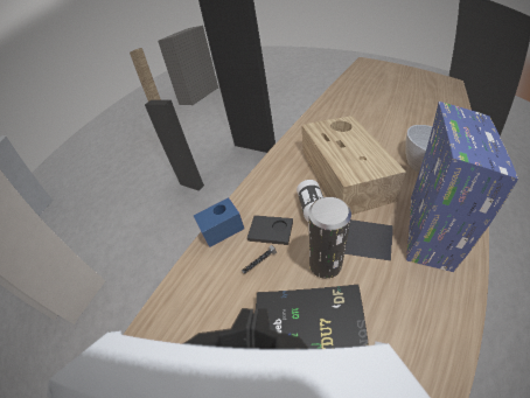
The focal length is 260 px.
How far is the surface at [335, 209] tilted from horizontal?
0°
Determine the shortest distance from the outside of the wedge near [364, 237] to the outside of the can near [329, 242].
0.5 inches
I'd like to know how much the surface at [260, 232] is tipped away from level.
1°
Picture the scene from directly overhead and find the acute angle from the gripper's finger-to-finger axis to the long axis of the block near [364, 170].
75°
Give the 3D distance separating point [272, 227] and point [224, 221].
3.4 inches
